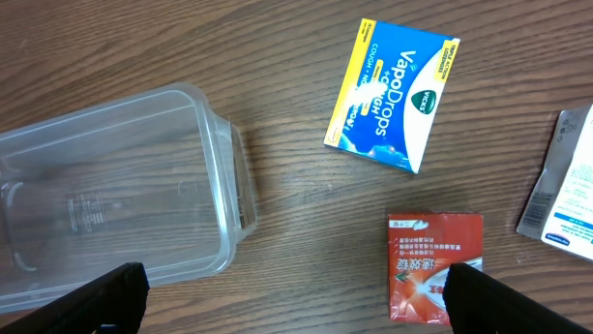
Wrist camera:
distance from camera to the surface at (575,97)? Use cm.
Answer:
26.1
Looking at this photo, what's the depth of the surface at (359,172)? Use cm.
Answer:
29.0
How far into the scene is the surface at (51,174), counting from the camera? Use cm.
Answer:
34.7
Checking: how far is the surface at (19,201) from my camera right now? Use cm.
Answer:
35.3
Range to the surface at (251,106)? Use cm.
Answer:
30.9
